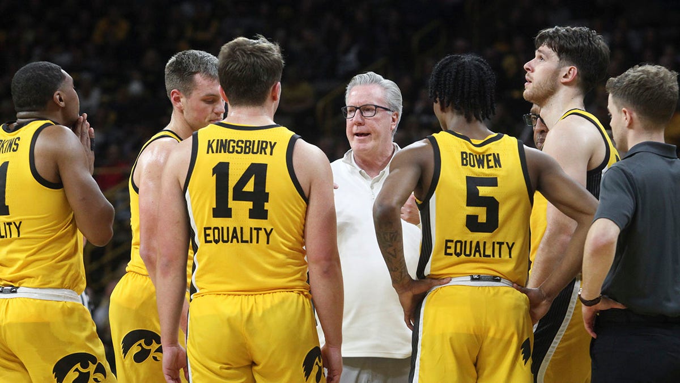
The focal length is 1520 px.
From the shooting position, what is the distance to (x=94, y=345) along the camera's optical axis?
836 cm

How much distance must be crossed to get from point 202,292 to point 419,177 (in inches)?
45.5

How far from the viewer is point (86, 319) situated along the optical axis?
846 cm

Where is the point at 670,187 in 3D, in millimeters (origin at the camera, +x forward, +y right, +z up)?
(7176, 1555, 19)

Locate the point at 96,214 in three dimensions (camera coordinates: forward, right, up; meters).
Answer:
(8.45, -1.35, -0.13)

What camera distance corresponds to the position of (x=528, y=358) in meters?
7.10

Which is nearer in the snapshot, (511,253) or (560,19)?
(511,253)

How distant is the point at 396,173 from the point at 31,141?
2.28 meters

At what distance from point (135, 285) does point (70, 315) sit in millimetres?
927

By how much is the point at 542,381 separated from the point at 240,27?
2221cm

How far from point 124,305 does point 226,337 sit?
99.6 inches

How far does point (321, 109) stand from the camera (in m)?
26.5

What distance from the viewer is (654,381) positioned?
6898 millimetres

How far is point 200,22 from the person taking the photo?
30.6m

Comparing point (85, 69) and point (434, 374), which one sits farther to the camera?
point (85, 69)

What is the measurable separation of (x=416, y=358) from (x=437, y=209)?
27.6 inches

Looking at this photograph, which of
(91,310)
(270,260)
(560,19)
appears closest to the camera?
(270,260)

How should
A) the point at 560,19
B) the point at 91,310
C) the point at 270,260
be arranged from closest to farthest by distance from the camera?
the point at 270,260 < the point at 91,310 < the point at 560,19

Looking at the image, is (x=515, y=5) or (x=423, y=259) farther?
(x=515, y=5)

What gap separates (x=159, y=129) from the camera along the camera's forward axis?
2692 cm

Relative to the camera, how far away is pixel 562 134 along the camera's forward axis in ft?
27.9

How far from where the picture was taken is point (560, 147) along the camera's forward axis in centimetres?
841

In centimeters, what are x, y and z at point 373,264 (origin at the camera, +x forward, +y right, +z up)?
(927, 20, -44)
